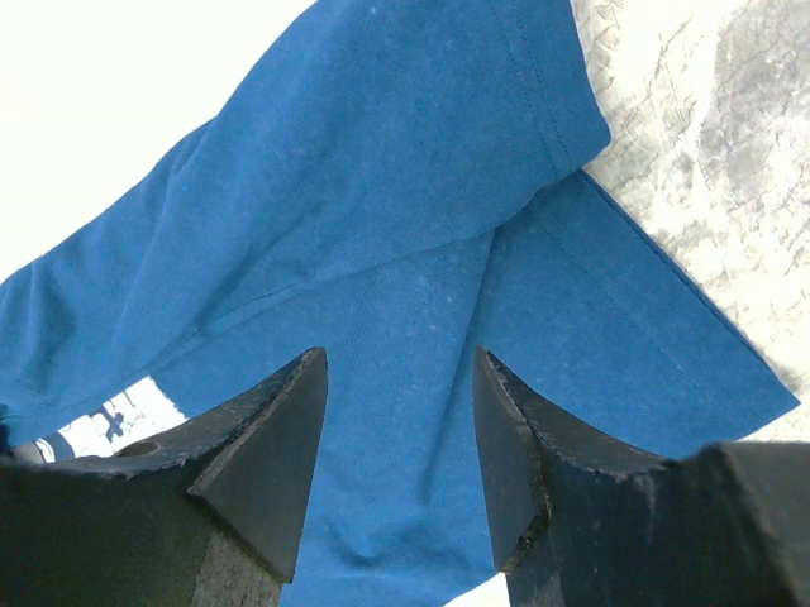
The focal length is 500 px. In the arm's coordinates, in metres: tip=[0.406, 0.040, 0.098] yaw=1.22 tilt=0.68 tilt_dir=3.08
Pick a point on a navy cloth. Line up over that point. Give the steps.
Navy cloth: pixel (386, 205)
Where the gripper would land: (444, 303)
Gap right in the image ≈ -0.024 m
Gap up in the image ≈ 0.043 m
Image right, in the arm's axes = (cos(yaw), sin(yaw)) = (cos(1.22), sin(1.22)) = (0.344, 0.939)
Image up, in the arm's axes = (-sin(yaw), cos(yaw)) = (-0.939, 0.344)
Move = gap right × image right + gap up × image up = -0.024 × (0.344, 0.939) + 0.043 × (-0.939, 0.344) = (-0.049, -0.008) m
Target = tip + move = (0.406, 0.040) + (-0.049, -0.008) = (0.357, 0.032) m
Distance to move = √((-0.049)² + (-0.008)²) = 0.050 m
Already lined up (within 0.02 m)? 0.050 ≥ 0.02, so no
